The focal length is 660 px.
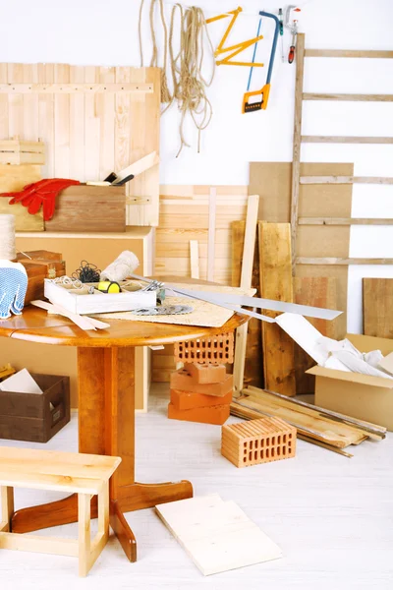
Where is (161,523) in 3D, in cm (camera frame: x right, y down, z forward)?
(-15, 97, 280)

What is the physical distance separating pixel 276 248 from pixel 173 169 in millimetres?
883

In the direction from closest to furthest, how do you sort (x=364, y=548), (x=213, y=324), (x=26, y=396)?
1. (x=213, y=324)
2. (x=364, y=548)
3. (x=26, y=396)

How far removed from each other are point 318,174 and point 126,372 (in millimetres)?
2416

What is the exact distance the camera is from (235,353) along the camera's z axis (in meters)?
4.57

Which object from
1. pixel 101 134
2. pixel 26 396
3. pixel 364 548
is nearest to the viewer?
pixel 364 548

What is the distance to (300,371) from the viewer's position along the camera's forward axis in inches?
183

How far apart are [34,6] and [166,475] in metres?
3.02

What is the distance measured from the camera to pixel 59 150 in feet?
14.2

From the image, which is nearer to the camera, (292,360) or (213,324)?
(213,324)

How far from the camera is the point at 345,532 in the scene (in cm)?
275

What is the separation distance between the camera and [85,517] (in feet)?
7.66

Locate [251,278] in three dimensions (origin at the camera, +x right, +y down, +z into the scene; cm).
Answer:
(37, -11, 450)

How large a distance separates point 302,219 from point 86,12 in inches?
76.7

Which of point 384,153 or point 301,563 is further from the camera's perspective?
point 384,153

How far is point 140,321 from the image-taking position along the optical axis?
2.27 metres

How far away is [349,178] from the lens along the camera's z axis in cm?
449

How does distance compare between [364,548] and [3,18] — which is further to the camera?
[3,18]

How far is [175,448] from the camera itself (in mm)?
3572

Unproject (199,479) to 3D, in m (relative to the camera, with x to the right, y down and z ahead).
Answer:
(0.02, 0.90, 3.21)

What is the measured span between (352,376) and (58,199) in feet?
6.68

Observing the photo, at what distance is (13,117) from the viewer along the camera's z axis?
4.29m

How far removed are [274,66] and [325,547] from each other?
3057mm
